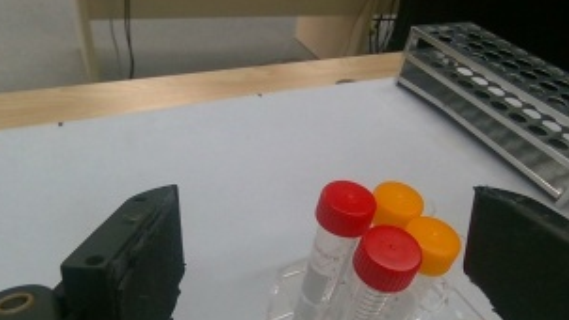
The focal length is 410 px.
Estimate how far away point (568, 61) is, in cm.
108.0
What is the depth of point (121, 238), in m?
0.07
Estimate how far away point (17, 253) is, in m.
0.26
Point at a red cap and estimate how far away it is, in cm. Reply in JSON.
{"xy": [387, 262], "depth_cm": 12.9}
